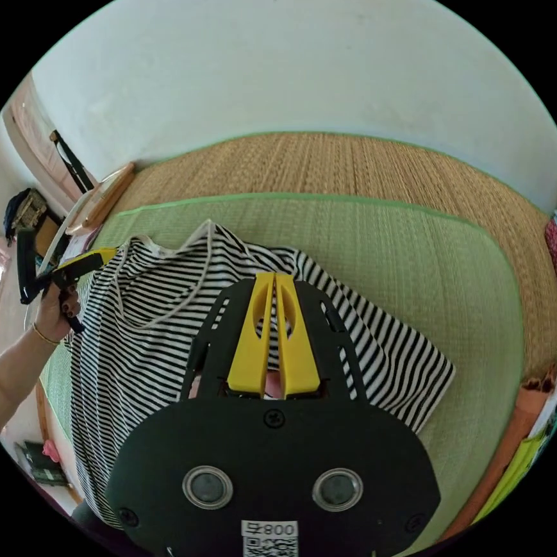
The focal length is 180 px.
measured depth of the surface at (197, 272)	28 centimetres
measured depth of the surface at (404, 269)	22 centimetres
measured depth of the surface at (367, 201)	29 centimetres
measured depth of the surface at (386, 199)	28 centimetres
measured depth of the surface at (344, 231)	27 centimetres
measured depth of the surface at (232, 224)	32 centimetres
